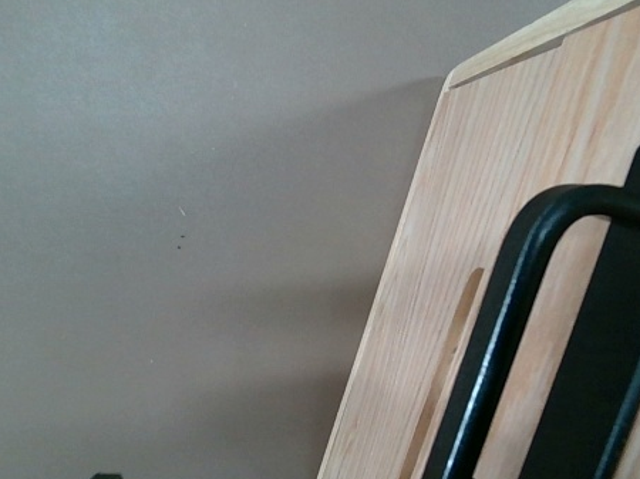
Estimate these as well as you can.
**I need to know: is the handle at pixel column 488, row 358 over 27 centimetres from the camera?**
Nope

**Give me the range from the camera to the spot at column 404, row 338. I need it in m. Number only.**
0.293

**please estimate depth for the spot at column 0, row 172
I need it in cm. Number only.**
34.5

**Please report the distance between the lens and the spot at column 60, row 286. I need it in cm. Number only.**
35.8

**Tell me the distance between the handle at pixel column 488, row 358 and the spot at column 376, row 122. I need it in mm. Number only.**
271

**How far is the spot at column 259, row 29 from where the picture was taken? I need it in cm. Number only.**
35.2

